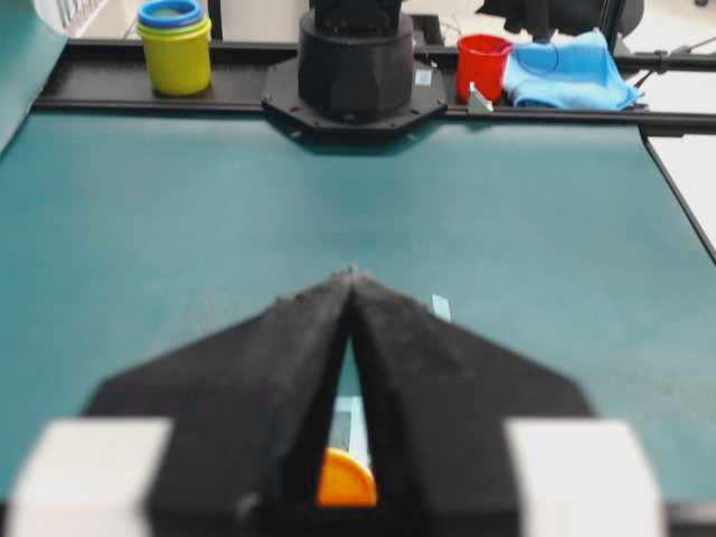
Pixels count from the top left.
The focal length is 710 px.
[request] Depth reading at the blue cloth? (in centimetres)
[reply] Looks like 90 centimetres.
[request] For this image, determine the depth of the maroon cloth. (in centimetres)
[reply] I'd need a view that shows the maroon cloth, and this one doesn't.
[request] is there a red cup here
[reply] yes
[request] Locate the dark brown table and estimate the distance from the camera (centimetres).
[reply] No dark brown table in view, so I can't say.
